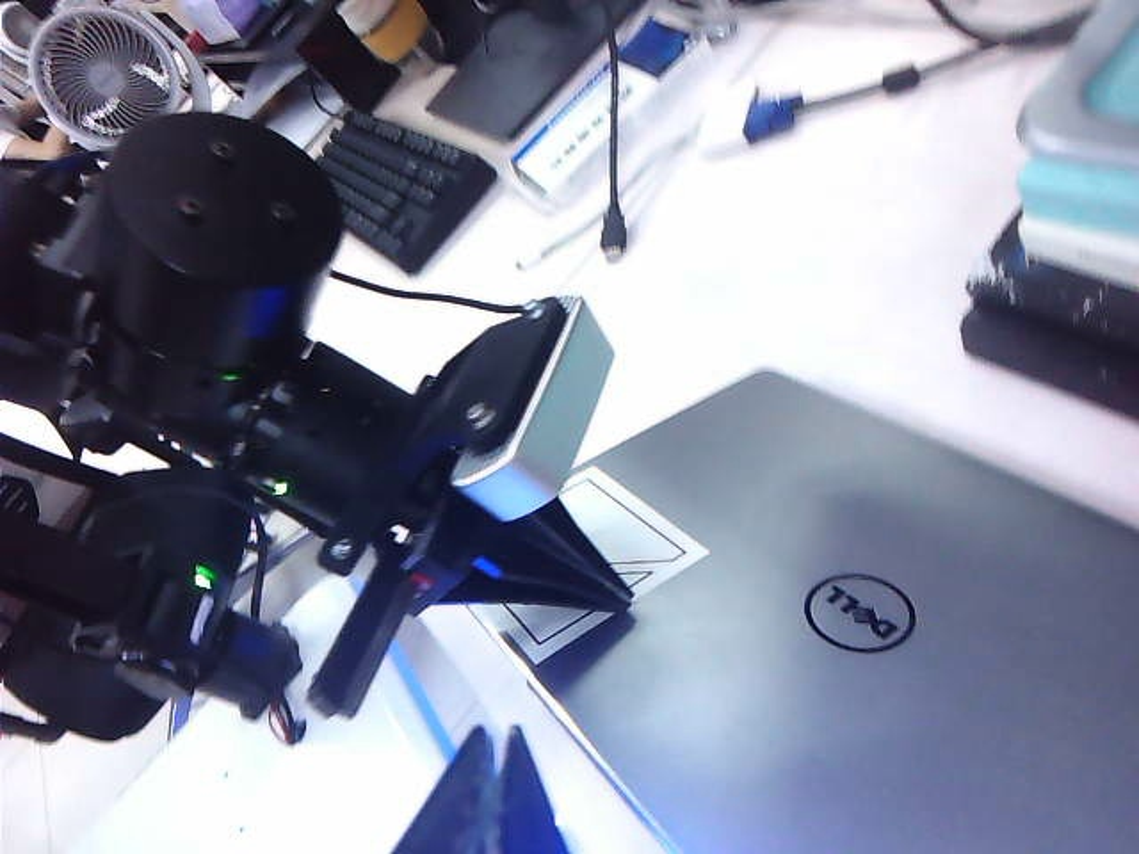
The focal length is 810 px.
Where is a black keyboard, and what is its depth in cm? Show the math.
Location: (403, 178)
Opposite edges: (356, 236), (428, 136)
Apparent size = sqrt((428 - 356)^2 + (236 - 136)^2) = 123 px
True size ≈ 13.2 cm
Distance = focal length * true size / apparent size = 810 * 13.2 / 123 = 86.9 cm
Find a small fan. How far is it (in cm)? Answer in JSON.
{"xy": [107, 73], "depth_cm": 111.4}
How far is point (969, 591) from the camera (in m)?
0.32
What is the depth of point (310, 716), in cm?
56.9
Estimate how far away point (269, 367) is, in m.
0.26
